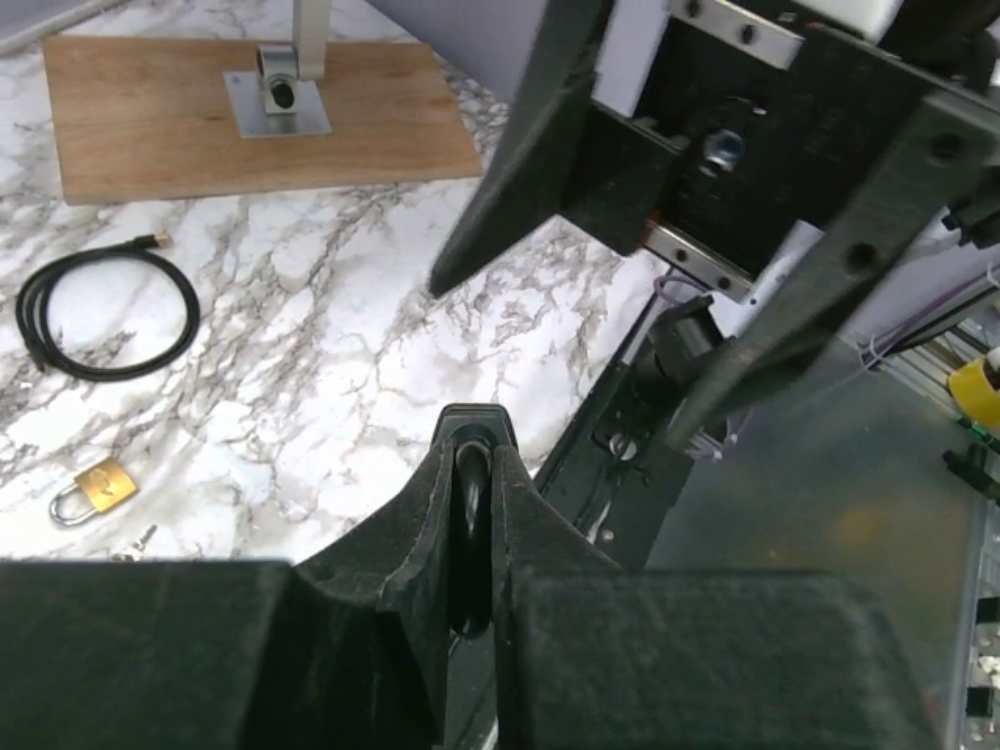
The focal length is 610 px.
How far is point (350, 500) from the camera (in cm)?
54.7
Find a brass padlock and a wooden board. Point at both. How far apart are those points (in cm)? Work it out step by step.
Brass padlock: at (105, 483), depth ≈ 48.2 cm
Wooden board: at (144, 124), depth ≈ 63.4 cm
Difference in the image plane ≈ 35.6 cm
Depth difference = 63.4 - 48.2 = 15.2 cm
Distance = √(difference in the image plane² + depth difference²) = √(35.6² + 15.2²) = 38.7 cm
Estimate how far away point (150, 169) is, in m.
0.61
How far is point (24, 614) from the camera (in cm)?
3.2
